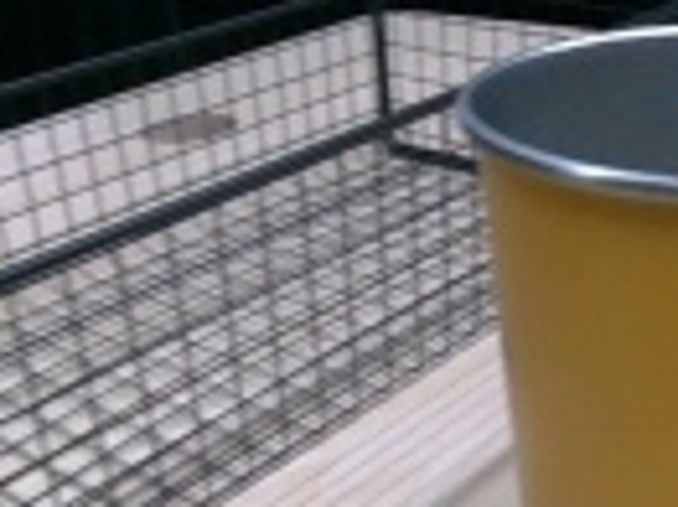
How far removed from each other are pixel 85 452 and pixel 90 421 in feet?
0.056

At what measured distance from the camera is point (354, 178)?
47.6 centimetres

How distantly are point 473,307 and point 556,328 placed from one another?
19.7 cm

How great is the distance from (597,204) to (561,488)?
0.053 metres

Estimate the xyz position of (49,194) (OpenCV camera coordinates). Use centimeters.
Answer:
(-12.5, -2.5, 49.4)

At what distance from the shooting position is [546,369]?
16.7 cm

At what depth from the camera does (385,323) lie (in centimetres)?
35.3

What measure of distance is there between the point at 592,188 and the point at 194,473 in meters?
0.174

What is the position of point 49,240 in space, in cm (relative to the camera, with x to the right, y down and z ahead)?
(-11.4, -0.4, 44.9)

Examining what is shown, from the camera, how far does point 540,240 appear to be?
0.511 feet

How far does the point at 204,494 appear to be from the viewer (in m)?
0.278

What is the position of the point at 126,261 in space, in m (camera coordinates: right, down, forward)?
(-0.077, 0.004, 0.415)

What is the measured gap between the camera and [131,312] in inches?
14.84

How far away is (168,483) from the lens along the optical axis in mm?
284

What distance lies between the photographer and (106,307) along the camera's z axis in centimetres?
38.1

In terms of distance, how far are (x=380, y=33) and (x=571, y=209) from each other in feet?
1.128

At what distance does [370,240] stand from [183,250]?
0.227 ft

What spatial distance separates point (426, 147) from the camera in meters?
0.491
